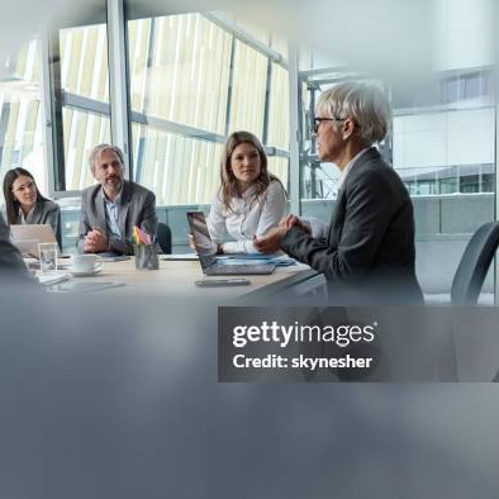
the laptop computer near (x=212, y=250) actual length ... 1.2ft
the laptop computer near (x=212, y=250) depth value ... 11.2ft
